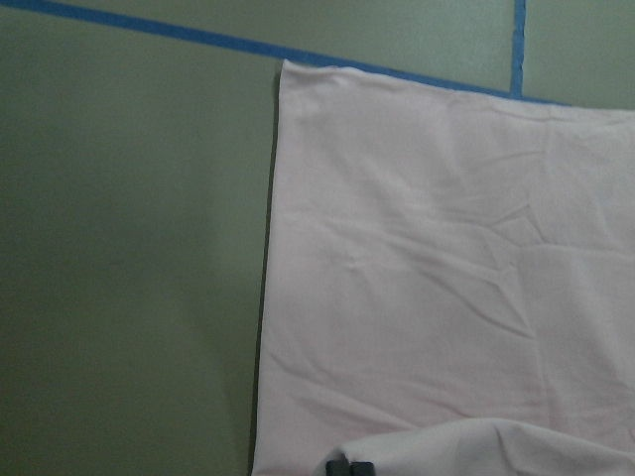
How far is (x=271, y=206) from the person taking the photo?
32.1cm

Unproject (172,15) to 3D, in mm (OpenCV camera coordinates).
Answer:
(-106, -164, 335)

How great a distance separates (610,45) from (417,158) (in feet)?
0.654

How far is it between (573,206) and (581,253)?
0.036 metres

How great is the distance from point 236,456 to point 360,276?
0.142 meters

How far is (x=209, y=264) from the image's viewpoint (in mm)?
309

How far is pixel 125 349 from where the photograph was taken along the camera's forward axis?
29.5cm

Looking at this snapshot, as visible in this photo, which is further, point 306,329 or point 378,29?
point 378,29

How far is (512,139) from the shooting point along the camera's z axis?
1.145 ft

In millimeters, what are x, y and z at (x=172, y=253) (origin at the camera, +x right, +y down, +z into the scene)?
(-97, 8, 307)

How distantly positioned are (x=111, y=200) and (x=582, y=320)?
34.3 centimetres

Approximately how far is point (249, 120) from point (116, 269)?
13.6 centimetres

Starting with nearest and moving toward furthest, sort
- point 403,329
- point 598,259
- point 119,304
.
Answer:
point 119,304 → point 403,329 → point 598,259

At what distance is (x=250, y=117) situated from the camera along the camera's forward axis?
32.8 cm

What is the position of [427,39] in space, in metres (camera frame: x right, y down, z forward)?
(0.084, -0.156, 0.357)

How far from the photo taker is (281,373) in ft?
0.996

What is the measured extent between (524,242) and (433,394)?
0.426 ft

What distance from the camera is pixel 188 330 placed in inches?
11.86

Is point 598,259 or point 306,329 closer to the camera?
point 306,329

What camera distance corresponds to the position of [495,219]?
0.340 metres

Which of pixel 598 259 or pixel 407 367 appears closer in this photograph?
pixel 407 367

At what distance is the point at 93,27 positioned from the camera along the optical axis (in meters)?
0.324

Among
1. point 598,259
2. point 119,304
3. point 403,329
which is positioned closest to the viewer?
point 119,304
